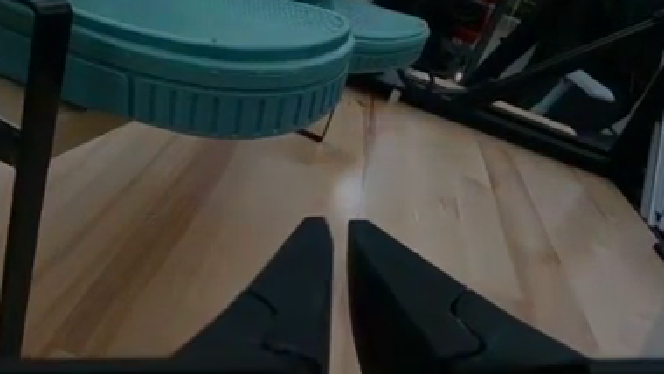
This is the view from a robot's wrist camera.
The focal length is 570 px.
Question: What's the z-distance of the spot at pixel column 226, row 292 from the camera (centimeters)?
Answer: 33.7

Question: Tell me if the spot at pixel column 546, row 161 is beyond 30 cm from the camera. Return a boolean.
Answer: true

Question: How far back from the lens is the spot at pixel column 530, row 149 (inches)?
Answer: 30.7

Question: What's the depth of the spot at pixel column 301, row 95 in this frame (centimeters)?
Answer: 18.6

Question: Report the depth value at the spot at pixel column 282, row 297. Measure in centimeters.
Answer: 7.3

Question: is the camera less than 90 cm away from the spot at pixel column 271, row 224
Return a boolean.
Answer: true

